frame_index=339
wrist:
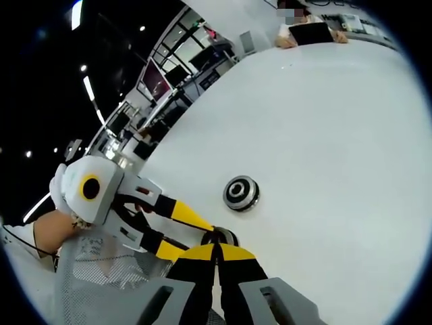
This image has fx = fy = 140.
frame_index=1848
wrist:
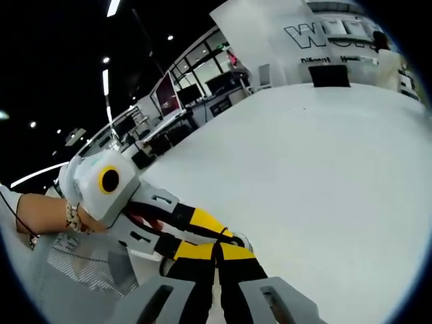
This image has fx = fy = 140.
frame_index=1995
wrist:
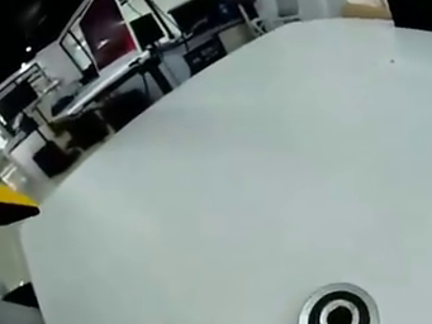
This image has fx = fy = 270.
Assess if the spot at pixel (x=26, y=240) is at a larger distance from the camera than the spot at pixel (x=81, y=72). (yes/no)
No.

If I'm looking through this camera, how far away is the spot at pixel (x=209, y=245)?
Around 196 millimetres.

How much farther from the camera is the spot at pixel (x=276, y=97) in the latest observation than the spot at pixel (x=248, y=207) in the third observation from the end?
224 millimetres.

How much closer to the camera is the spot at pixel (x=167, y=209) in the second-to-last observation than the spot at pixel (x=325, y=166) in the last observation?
78 millimetres.

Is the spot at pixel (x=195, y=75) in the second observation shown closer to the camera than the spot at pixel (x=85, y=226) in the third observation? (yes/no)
No.

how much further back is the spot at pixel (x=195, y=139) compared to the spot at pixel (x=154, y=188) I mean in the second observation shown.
Around 410 millimetres.

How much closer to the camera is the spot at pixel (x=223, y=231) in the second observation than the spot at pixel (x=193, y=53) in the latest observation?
1904 millimetres.

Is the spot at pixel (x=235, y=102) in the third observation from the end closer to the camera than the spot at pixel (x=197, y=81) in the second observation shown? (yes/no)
Yes.

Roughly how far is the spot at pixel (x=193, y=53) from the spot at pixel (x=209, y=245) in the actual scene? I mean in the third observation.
Around 2080 millimetres.

